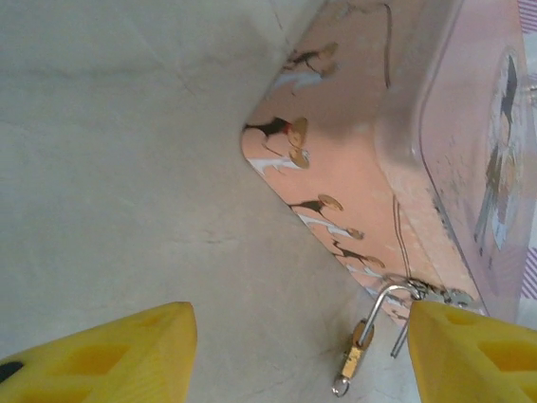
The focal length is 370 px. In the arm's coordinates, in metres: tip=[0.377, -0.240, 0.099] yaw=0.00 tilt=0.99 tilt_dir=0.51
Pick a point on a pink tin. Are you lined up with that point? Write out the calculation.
Pink tin: pixel (361, 123)
Going straight down, the gripper lands at: (137, 272)
Offset right in the picture ~ 0.045 m
Offset up in the picture ~ 0.054 m
Picture right, in the arm's axes = (cos(yaw), sin(yaw)) = (cos(0.00), sin(0.00)) = (1.000, 0.000)
Picture up, in the arm's axes = (-sin(yaw), cos(yaw)) = (0.000, 1.000)
Move = offset right * picture right + offset up * picture up = 0.045 * (1.000, 0.000) + 0.054 * (0.000, 1.000) = (0.045, 0.054) m
Goal = tip + move = (0.377, -0.240) + (0.045, 0.054) = (0.422, -0.186) m
Distance to move = sqrt(0.045**2 + 0.054**2) = 0.070 m
Lined up (within 0.02 m)? 0.070 >= 0.02, so no
